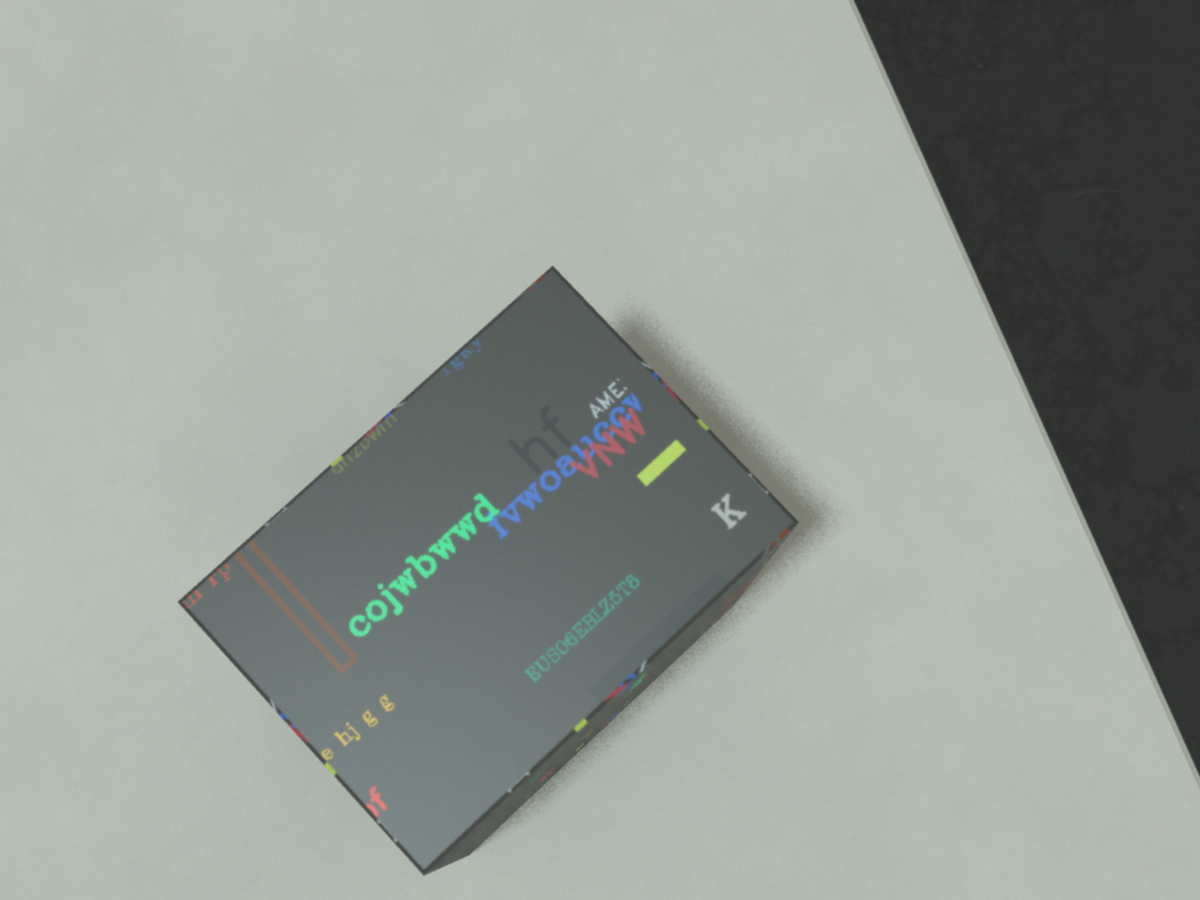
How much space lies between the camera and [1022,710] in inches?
19.94

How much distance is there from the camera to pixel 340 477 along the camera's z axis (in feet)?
1.176

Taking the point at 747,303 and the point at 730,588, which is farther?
the point at 747,303

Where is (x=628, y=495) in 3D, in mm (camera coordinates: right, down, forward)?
(5, 8, 359)

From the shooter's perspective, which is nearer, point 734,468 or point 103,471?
point 734,468

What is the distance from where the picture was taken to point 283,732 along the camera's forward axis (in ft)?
1.650

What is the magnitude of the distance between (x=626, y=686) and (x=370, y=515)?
0.056 meters

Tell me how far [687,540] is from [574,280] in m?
0.181

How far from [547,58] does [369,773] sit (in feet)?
0.823

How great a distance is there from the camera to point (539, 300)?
1.197 ft

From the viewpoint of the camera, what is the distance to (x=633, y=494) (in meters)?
0.359

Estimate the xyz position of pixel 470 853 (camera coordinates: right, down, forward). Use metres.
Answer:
(-0.032, 0.101, 0.491)

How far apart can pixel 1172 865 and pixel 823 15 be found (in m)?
0.244

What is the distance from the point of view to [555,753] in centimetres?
35.8

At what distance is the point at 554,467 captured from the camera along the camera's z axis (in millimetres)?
359

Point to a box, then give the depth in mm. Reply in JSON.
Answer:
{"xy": [491, 573], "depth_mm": 356}

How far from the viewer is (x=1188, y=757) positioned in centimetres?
50.6
